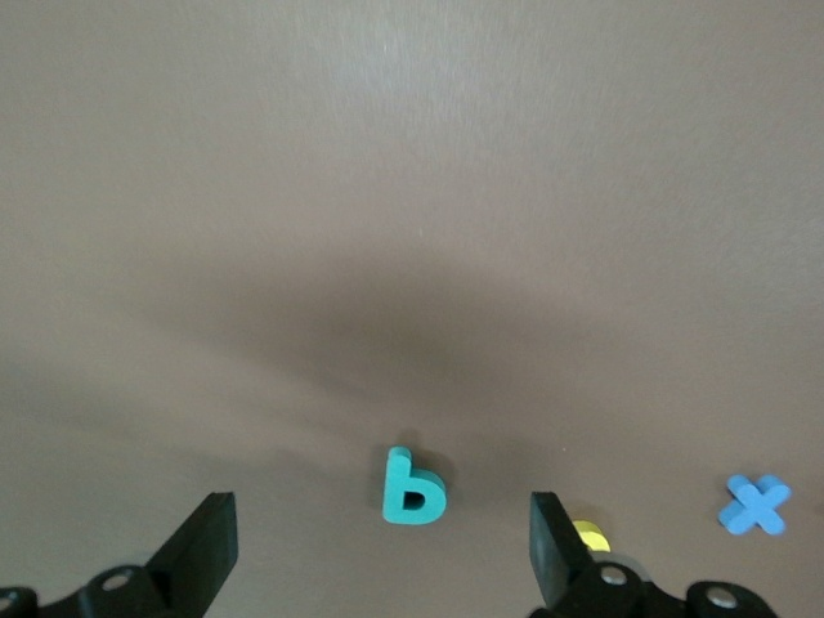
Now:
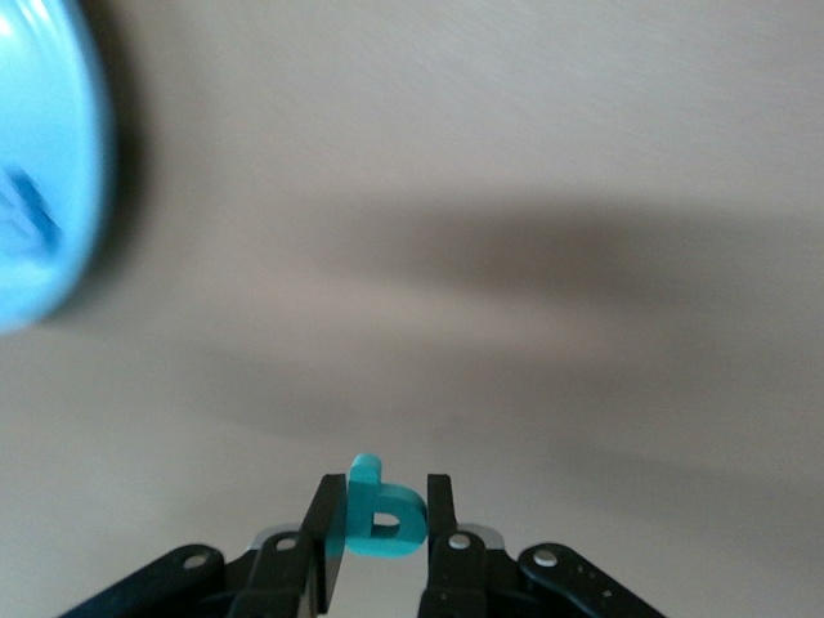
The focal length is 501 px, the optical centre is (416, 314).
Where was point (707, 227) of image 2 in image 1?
[486, 39]
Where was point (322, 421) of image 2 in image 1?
[21, 179]
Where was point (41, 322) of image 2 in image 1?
out of view
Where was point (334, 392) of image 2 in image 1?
[46, 140]
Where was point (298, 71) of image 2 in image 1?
out of view
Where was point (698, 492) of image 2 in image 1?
[434, 333]
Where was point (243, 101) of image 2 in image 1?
out of view
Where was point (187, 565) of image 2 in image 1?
on the gripper
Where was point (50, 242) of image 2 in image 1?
out of view
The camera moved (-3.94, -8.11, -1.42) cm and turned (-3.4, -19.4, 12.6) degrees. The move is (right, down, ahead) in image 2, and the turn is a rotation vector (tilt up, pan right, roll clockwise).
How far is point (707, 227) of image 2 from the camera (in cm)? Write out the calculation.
Same point in image 1: (486, 39)
Lens distortion: small
Corrected for the turn = (486, 39) rotated by (3.4, 19.4, -12.6) degrees = (602, -59)
Parallax in y = -59 - 227 = -286 px
Pixels from centre = -59 - 314 = -373 px
Depth = (focal length × move down - pixels from centre × move ahead) / parallax = (501 × (-8.11) - (-373) × (-1.42)) / (-286) = (-4063.11 - 529.66) / (-286) = -4592.77 / (-286) = 16.1 cm
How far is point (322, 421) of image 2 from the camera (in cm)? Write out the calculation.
Same point in image 1: (21, 179)
Lens distortion: small
Corrected for the turn = (21, 179) rotated by (3.4, 19.4, -12.6) degrees = (223, 232)
Parallax in y = 232 - 421 = -189 px
Pixels from centre = 232 - 314 = -82 px
Depth = (focal length × move down - pixels from centre × move ahead) / parallax = (501 × (-8.11) - (-82) × (-1.42)) / (-189) = (-4063.11 - 116.44) / (-189) = -4179.55 / (-189) = 22.1 cm
